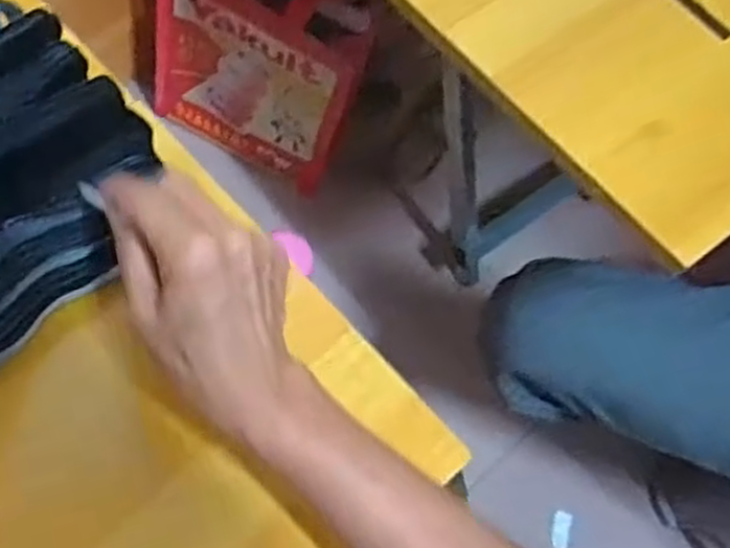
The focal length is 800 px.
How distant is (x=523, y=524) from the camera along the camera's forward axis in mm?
990

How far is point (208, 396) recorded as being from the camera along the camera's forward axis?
34.9cm

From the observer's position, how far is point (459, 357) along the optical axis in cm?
109.6

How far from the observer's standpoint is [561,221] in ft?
3.094

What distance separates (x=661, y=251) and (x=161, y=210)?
1.112 ft

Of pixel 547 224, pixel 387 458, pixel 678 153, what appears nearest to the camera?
pixel 387 458

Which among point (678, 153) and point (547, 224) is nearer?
point (678, 153)

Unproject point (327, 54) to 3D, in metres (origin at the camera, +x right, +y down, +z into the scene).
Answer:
(-0.046, -0.234, 0.875)

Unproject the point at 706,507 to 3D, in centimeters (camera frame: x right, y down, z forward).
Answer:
(35.6, 25.7, 100.1)

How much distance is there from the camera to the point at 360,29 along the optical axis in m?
0.864

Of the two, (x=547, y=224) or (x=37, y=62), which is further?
(x=547, y=224)

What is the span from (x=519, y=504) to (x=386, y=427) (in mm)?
574

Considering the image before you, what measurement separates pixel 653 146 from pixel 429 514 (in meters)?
0.405

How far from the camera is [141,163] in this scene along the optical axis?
43.8cm

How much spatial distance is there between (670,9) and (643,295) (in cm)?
24.5

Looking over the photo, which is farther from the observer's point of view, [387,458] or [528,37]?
[528,37]

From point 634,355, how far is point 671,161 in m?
0.186

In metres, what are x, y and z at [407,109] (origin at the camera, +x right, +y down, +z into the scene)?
(0.044, -0.214, 1.089)

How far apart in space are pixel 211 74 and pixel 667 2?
0.537m

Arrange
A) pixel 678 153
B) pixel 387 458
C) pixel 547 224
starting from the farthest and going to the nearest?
pixel 547 224 > pixel 678 153 > pixel 387 458

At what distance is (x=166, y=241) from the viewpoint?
0.340m

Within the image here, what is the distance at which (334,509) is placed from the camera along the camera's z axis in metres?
0.359

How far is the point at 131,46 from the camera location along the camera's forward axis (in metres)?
1.018
